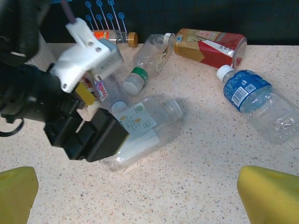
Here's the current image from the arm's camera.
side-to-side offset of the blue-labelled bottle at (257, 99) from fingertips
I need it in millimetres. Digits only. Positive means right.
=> +186
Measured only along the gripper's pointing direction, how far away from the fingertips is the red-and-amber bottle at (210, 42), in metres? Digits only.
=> 0.35
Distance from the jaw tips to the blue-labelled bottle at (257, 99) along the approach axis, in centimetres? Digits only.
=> 21
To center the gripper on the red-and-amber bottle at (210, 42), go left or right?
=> right
